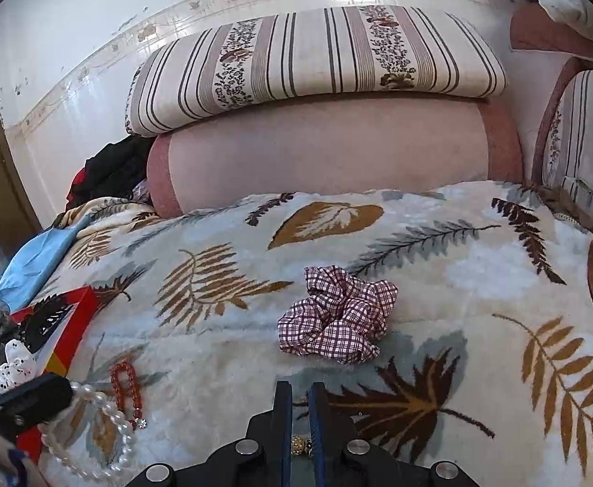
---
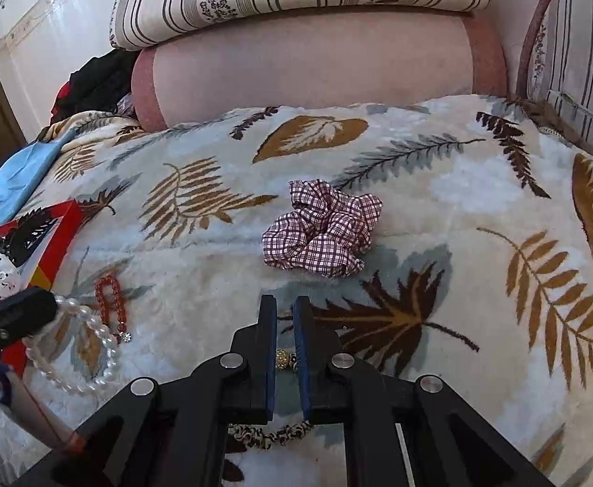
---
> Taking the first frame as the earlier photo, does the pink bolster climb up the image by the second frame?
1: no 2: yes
2: yes
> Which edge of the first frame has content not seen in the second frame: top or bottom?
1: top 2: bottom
1: top
